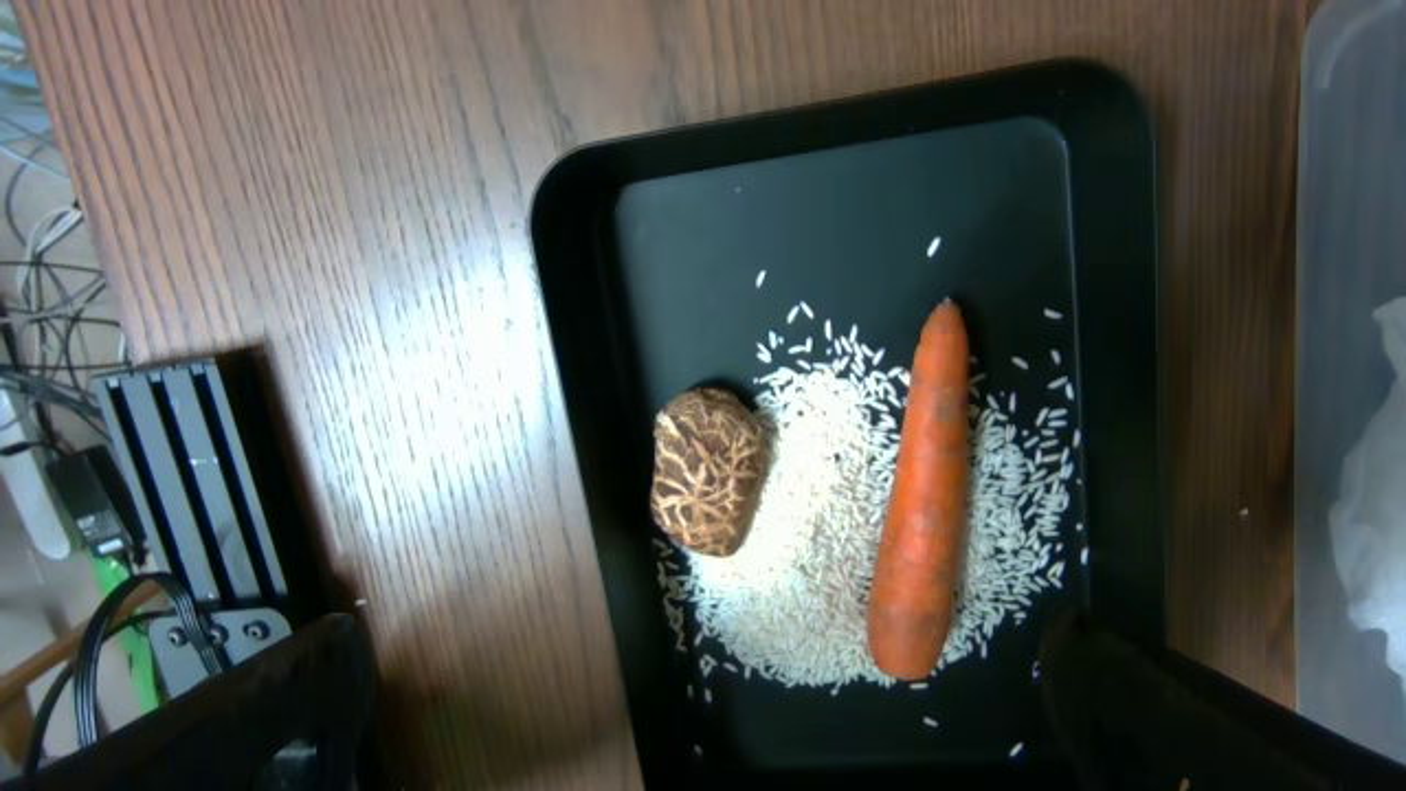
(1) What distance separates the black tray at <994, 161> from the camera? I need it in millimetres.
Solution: Estimated at 237 millimetres.
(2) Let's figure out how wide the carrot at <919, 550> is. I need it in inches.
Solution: Something like 0.9 inches.
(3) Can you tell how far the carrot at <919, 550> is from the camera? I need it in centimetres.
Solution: 24.8 centimetres from the camera.
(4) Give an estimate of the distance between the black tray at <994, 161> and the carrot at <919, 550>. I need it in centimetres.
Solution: About 13.4 centimetres apart.
